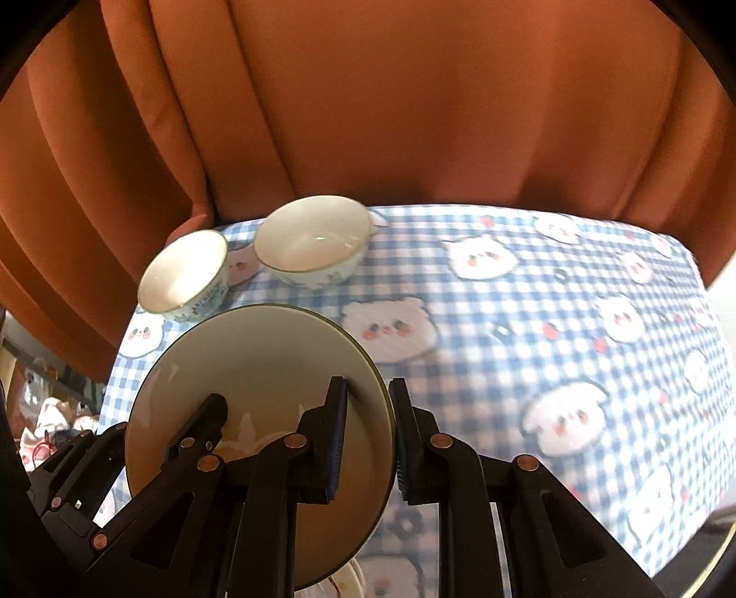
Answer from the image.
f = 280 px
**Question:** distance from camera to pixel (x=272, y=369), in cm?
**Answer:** 13.4 cm

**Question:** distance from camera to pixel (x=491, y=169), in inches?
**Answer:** 13.7 in

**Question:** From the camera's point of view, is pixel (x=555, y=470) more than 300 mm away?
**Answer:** no

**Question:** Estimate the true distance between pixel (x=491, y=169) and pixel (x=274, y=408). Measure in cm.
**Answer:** 40.8 cm

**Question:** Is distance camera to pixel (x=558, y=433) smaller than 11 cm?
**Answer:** no

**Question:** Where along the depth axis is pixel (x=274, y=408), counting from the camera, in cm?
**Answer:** 13.3 cm

